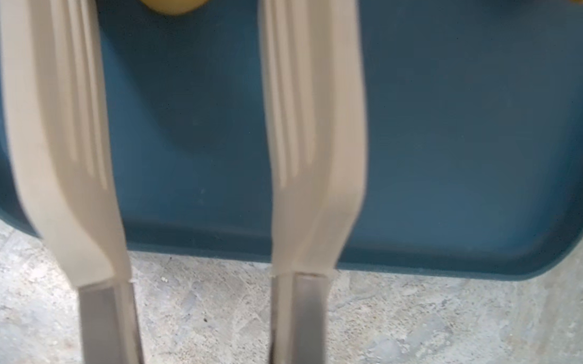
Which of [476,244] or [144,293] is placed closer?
[144,293]

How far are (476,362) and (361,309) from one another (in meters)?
0.089

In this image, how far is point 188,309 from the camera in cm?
14.2

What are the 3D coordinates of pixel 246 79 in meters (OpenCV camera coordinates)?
(-0.017, -0.033, 0.129)

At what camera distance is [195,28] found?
119 millimetres

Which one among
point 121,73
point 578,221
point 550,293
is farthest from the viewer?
point 550,293

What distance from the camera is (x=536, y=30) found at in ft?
0.582

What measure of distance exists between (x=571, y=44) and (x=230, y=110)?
5.91 inches

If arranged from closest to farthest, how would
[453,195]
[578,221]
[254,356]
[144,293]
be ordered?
[144,293]
[254,356]
[453,195]
[578,221]

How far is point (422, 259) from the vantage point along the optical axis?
0.583 ft

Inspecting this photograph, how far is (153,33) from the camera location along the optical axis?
0.372 feet

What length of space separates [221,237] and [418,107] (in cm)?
9.3

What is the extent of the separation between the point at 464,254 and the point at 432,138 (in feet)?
0.196

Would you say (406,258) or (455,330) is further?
(455,330)

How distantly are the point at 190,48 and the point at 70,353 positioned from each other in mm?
119

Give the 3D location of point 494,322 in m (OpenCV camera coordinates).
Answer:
(0.107, 0.073, 0.221)

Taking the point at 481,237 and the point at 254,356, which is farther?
the point at 481,237

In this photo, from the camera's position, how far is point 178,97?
12.0cm

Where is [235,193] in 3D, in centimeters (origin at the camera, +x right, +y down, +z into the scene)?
(-2.2, 0.5, 13.6)

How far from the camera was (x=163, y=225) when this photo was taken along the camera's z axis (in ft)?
0.413

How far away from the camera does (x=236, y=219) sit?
0.455ft

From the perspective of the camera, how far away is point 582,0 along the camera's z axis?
6.38 inches
